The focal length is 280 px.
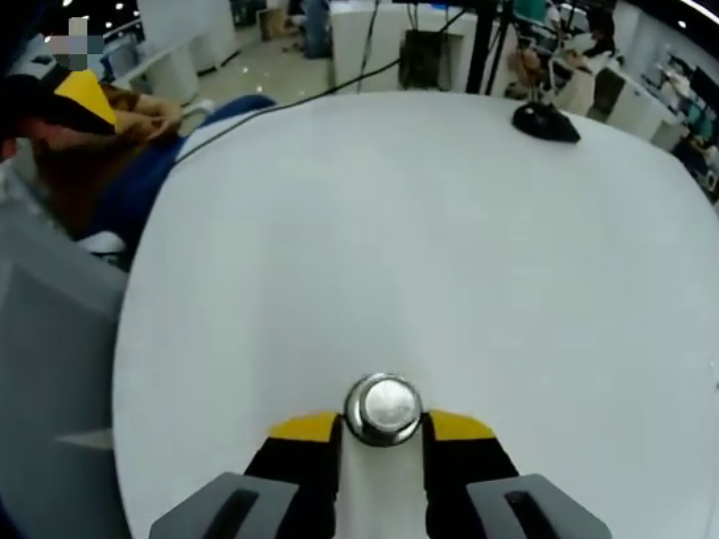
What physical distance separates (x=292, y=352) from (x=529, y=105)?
37.5 centimetres

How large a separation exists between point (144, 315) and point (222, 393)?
10.0 cm

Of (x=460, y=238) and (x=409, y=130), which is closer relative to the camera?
(x=460, y=238)

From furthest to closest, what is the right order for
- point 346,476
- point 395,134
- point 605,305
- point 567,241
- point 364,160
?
point 395,134 > point 364,160 > point 567,241 > point 605,305 > point 346,476

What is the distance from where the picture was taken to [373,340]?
0.506 feet

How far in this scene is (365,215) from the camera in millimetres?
203

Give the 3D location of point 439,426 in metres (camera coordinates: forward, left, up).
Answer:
(0.084, -0.028, -0.055)

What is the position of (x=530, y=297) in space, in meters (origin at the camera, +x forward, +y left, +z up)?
(0.162, -0.114, -0.017)

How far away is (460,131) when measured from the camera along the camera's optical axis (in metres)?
0.27

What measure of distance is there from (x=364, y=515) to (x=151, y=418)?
5.86 inches

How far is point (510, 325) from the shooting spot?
0.501ft

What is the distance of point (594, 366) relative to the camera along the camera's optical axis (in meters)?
0.13

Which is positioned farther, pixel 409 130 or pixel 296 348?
pixel 409 130

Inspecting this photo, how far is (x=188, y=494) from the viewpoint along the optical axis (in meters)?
0.10

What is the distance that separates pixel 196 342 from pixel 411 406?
0.457 feet

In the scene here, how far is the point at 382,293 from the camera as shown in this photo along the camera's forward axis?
6.67 inches

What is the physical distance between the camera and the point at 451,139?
0.26 metres

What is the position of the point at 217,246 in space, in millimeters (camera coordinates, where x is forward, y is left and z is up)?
(198, 110, 19)

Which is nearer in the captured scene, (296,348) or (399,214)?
(296,348)

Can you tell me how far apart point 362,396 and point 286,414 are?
0.05 meters

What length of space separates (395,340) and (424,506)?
0.10 meters

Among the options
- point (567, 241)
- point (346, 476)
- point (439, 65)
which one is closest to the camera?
point (346, 476)

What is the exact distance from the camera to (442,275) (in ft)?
0.57
